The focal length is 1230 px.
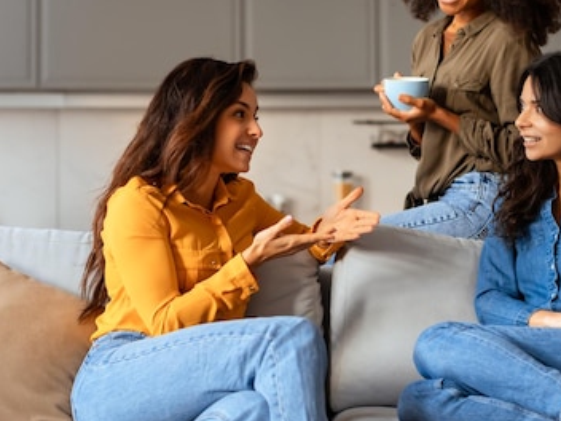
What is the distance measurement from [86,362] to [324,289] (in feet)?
2.04

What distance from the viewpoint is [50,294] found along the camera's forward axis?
269 centimetres

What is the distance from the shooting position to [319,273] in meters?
2.90

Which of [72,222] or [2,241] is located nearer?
[2,241]

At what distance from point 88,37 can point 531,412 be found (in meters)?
3.55

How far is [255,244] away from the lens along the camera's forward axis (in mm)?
2513

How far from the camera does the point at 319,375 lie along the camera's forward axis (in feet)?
7.44

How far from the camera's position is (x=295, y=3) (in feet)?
17.9

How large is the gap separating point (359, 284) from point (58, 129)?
3.18 metres

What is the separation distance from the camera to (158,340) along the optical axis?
2.39 m

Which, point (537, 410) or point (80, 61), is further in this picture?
point (80, 61)

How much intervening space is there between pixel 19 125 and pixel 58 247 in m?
2.98

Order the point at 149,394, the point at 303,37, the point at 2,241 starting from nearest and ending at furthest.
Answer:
1. the point at 149,394
2. the point at 2,241
3. the point at 303,37

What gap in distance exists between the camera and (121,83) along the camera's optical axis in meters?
5.49

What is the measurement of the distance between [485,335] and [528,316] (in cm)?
19

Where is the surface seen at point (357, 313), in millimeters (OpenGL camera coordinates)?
(171, -228, -2728)

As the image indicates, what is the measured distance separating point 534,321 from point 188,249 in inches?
29.5

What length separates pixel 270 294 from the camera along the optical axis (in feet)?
8.97

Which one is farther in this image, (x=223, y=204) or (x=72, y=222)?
(x=72, y=222)

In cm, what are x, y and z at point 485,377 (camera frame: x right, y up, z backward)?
(41, -33, -244)

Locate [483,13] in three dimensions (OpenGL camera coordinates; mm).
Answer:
(526, 510, -3172)

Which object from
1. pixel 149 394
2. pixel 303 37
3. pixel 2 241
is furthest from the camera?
pixel 303 37

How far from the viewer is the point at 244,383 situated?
230 cm
